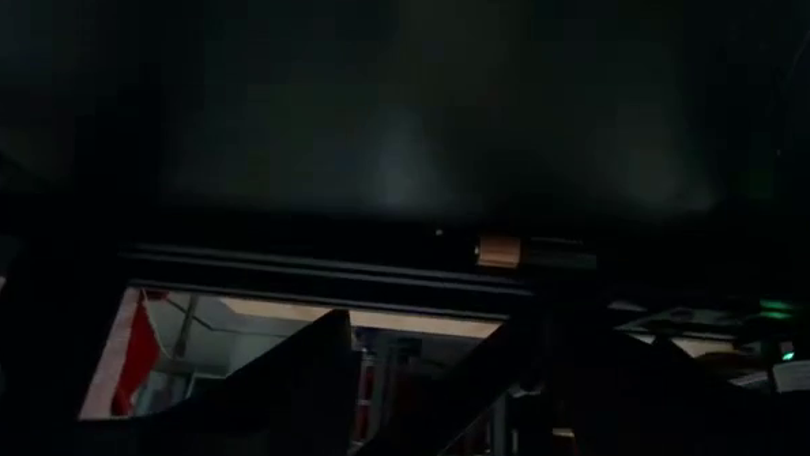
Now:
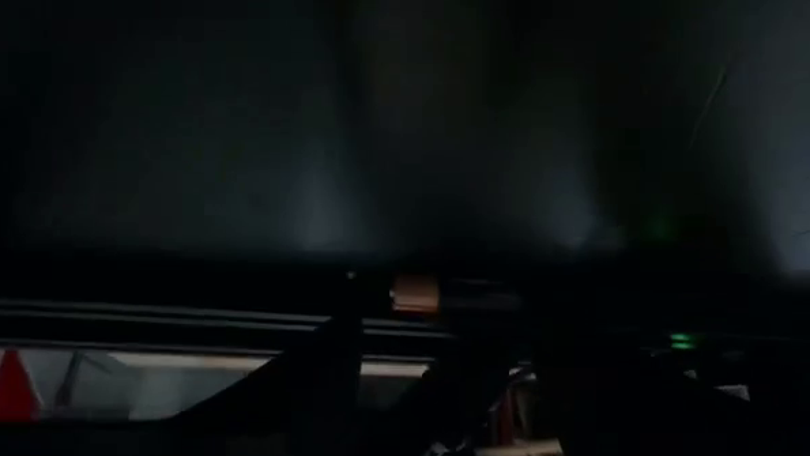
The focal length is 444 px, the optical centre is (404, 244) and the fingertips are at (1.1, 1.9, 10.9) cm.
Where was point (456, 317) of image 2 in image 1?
[534, 275]
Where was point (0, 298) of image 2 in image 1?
[152, 245]
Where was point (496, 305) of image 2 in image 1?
[573, 265]
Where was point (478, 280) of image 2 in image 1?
[556, 240]
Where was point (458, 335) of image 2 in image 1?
[535, 293]
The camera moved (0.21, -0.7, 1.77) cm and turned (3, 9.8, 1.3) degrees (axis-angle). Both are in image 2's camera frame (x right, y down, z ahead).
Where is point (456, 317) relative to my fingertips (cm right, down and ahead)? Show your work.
Same point in image 1: (534, 275)
Lens distortion: small
With the camera's turn undone = (534, 275) rotated by (-3, -9.8, -1.3) degrees = (456, 295)
Disparity in y = 295 − 317 = -22 px
Pixels from centre = 295 − 244 = 51 px
Depth = (focal length × move down − pixels from centre × move ahead) / disparity = (444 × (-0.7) − 51 × 1.77) / (-22) = (-310.8 − 90.27) / (-22) = -401.07 / (-22) = 18.2 cm
Right of the camera = (x − centre x) × depth / focal length = (456 − 404) × 18.2 / 444 = 2.1 cm
Down from the camera = (y − centre y) × depth / focal length = (317 − 244) × 18.2 / 444 = 3.0 cm
From the fingertips = (right, down, depth) − fingertips = (2.1, 3.0, 18.2) − (1.1, 1.9, 10.9) = (1.0, 1.1, 7.3) cm
Would closing now pinch that exact spot? no
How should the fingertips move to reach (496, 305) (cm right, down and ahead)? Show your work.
Same point in image 1: (573, 265)
Lens distortion: small
With the camera's turn undone = (573, 265) rotated by (-3, -9.8, -1.3) degrees = (492, 284)
Disparity in y = 284 − 305 = -21 px
Pixels from centre = 284 − 244 = 40 px
Depth = (focal length × move down − pixels from centre × move ahead) / disparity = (444 × (-0.7) − 40 × 1.77) / (-21) = (-310.8 − 70.8) / (-21) = -381.6 / (-21) = 18.2 cm
Right of the camera = (x − centre x) × depth / focal length = (496 − 404) × 18.2 / 444 = 3.8 cm
Down from the camera = (y − centre y) × depth / focal length = (305 − 244) × 18.2 / 444 = 2.5 cm
From the fingertips = (right, down, depth) − fingertips = (3.8, 2.5, 18.2) − (1.1, 1.9, 10.9) = (2.7, 0.6, 7.3) cm
Would closing now pinch that exact spot? no
